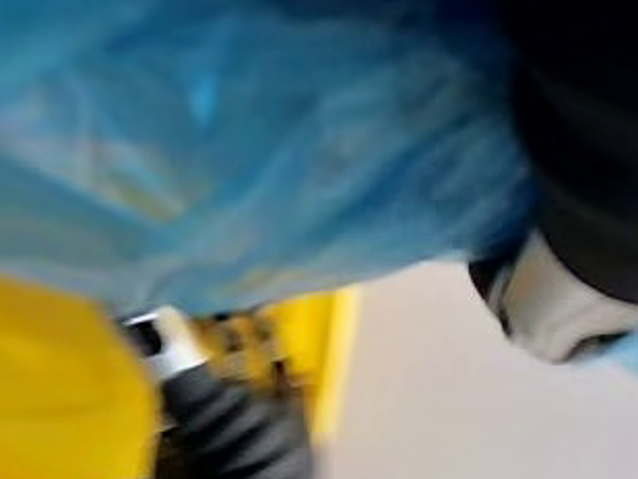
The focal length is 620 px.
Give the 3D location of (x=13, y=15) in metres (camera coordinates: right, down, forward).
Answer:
(-0.031, -0.023, 0.075)

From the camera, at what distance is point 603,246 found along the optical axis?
0.068 meters

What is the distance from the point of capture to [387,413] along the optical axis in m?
0.295

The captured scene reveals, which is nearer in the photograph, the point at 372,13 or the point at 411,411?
the point at 372,13

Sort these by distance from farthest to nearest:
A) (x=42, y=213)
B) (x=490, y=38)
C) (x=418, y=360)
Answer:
(x=418, y=360), (x=42, y=213), (x=490, y=38)

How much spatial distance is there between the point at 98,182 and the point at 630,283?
2.66 inches

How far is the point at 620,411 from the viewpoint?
0.259 metres

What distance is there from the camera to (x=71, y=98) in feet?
0.255

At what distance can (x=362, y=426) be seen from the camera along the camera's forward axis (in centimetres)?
30.2

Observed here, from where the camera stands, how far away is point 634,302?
0.240ft

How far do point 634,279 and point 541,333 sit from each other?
2.2 cm

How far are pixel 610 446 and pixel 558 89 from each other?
0.258 metres

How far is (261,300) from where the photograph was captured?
0.339 feet

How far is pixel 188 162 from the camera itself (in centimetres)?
8.4

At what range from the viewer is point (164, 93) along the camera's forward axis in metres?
0.079

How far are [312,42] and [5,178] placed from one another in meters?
0.043

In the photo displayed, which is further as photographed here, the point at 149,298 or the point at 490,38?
the point at 149,298

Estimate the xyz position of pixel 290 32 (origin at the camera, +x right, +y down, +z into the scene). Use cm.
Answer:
(-0.3, -2.3, 7.4)

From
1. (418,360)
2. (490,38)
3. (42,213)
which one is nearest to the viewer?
(490,38)

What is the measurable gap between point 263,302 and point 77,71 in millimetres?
43

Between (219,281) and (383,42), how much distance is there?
1.76 inches

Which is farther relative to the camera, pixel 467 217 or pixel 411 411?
pixel 411 411

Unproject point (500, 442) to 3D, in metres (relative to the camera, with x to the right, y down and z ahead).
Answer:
(0.086, 0.098, 0.284)
